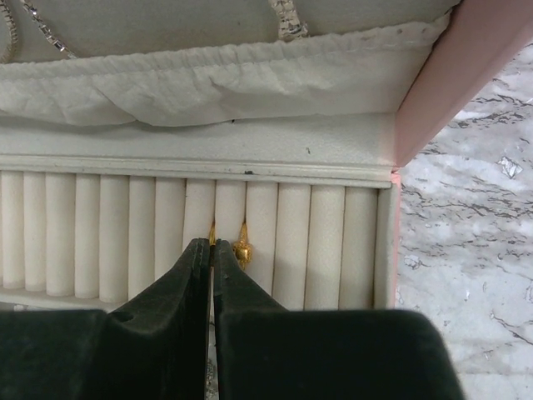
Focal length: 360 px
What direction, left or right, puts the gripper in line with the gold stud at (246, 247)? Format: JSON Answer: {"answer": "right"}
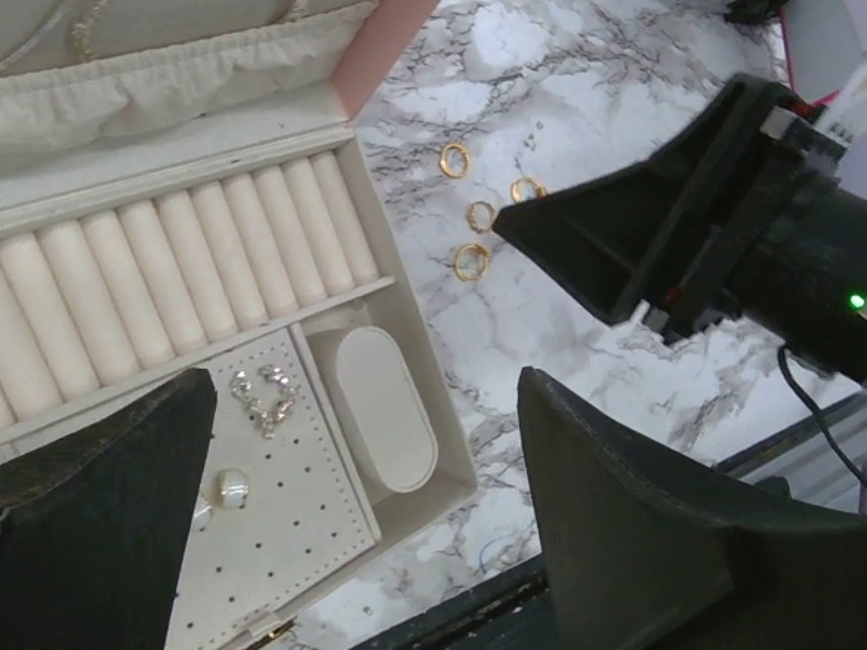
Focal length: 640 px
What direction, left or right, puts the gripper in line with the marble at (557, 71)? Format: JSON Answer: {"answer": "right"}
